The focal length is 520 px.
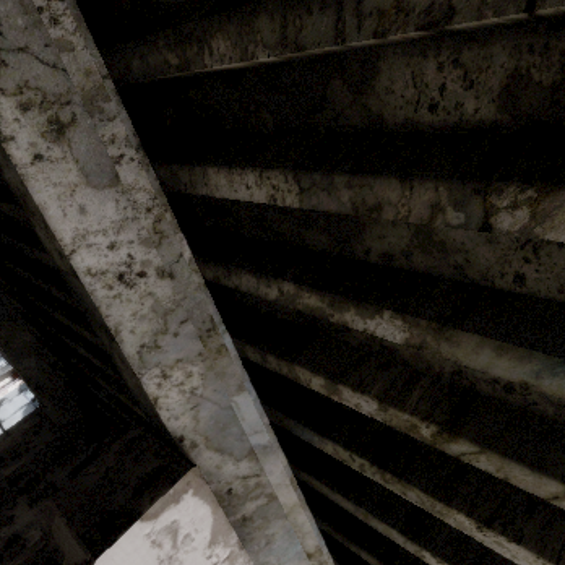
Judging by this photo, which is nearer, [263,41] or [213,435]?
[263,41]

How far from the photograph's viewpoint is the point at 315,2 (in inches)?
49.4

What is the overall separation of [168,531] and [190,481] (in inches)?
9.0

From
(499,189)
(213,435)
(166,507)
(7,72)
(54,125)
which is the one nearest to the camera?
(499,189)

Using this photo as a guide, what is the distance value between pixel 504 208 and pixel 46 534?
2629 mm

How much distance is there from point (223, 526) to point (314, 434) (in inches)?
24.8

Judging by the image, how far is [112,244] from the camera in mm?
2178

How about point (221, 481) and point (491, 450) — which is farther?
point (221, 481)

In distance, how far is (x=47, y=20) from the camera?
178cm

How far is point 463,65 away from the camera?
125 centimetres

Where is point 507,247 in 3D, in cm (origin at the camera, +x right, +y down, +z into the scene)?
(67, -11, 148)

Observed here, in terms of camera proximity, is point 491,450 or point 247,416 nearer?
point 491,450

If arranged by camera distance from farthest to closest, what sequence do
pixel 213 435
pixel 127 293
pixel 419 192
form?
pixel 213 435
pixel 127 293
pixel 419 192

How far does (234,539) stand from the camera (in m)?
2.88

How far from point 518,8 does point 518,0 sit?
0.02 m

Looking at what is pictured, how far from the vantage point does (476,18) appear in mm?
996

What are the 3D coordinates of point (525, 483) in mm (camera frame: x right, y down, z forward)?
(839, 676, 1810)

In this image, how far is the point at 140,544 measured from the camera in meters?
2.49

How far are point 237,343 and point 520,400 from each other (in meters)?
1.56

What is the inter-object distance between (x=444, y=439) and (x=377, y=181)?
1096 mm

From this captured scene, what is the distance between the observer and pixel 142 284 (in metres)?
2.29

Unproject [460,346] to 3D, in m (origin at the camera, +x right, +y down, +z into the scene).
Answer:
(0.57, 0.20, 1.64)

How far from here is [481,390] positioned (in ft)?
6.41
